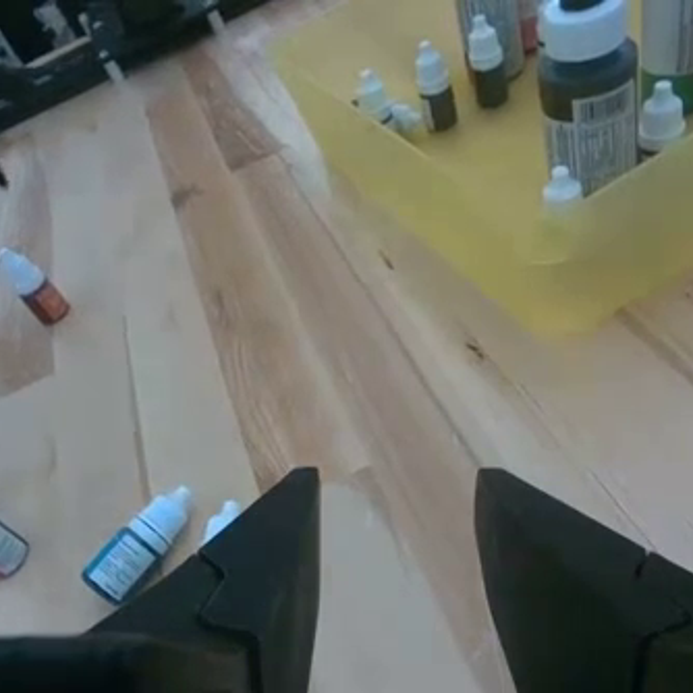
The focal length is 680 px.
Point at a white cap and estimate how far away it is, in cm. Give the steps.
Position in the image: (584, 34)
Edge pixels: (538, 31), (625, 31)
Size in pixels = 625 - 538 = 87 px
Real size ≈ 3.0 cm
Depth = focal length · real size / size in pixels = 680 · 3.0 / 87 = 23.4 cm
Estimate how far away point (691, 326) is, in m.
0.25
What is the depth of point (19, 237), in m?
0.48
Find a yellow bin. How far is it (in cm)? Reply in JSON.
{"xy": [569, 266], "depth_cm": 23.0}
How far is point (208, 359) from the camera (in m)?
0.33
